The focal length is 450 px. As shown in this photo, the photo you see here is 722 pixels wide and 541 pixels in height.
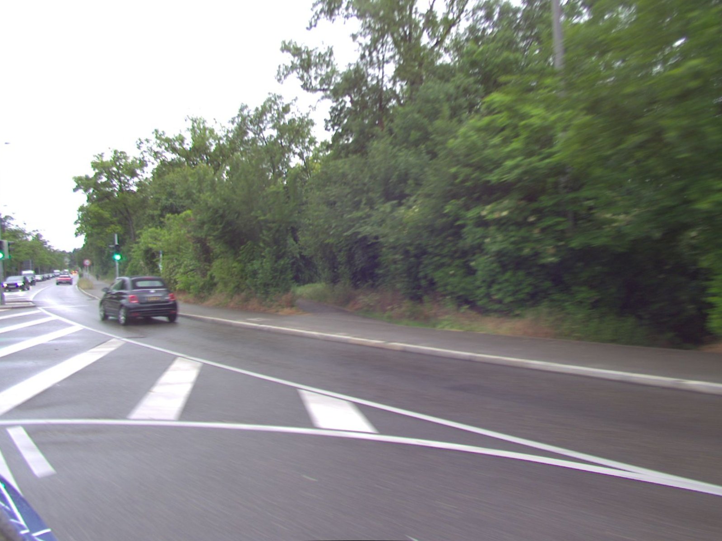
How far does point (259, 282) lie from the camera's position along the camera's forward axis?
17.6 meters

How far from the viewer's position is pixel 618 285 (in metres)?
11.8

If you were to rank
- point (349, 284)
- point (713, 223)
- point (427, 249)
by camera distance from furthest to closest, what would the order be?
1. point (349, 284)
2. point (427, 249)
3. point (713, 223)

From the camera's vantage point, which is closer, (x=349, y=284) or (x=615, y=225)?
(x=615, y=225)

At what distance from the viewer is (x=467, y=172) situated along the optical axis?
12.2 meters

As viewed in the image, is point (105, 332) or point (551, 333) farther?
point (105, 332)

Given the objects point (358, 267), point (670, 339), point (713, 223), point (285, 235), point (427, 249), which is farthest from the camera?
point (358, 267)

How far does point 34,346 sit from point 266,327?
517 centimetres

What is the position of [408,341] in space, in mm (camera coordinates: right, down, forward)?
(985, 1431, 9297)

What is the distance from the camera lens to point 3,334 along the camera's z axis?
12250 mm

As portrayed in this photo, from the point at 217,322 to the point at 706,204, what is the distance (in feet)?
41.2

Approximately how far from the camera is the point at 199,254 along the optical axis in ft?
75.9

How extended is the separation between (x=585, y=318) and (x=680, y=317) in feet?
11.8

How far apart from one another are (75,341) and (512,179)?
38.6 feet

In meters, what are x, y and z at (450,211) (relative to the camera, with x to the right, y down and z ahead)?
(2.53, -1.64, 12.73)

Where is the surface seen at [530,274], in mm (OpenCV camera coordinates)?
(4433, 96, 11711)

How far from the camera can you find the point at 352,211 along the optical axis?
1658cm

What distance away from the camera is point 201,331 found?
12.6 meters

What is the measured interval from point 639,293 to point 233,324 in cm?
1210

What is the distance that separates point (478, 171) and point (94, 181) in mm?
67007

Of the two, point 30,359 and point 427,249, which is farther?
point 427,249

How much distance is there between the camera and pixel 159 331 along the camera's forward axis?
1272 cm

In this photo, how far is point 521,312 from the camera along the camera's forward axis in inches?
458
